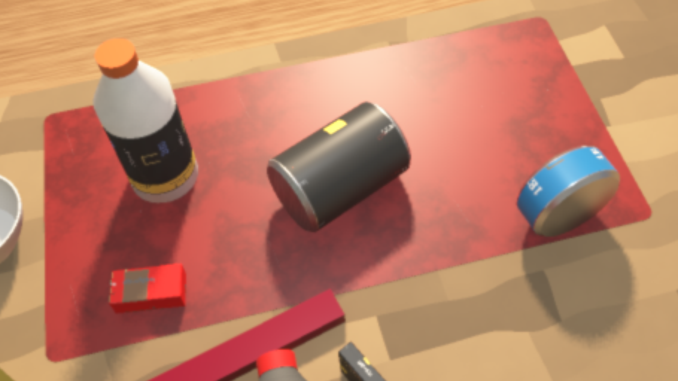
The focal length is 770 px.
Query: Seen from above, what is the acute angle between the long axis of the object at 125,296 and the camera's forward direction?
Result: Approximately 89°
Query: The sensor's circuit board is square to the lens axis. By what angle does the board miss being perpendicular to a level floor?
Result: Approximately 58°
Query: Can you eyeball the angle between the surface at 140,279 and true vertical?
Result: Approximately 90°
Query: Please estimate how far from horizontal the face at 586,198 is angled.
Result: Approximately 90°
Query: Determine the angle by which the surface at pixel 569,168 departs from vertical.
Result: Approximately 79°
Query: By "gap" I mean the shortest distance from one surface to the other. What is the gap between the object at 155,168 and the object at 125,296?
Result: Approximately 7.6 centimeters
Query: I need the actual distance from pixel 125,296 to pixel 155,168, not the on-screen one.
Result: Approximately 11.0 centimeters
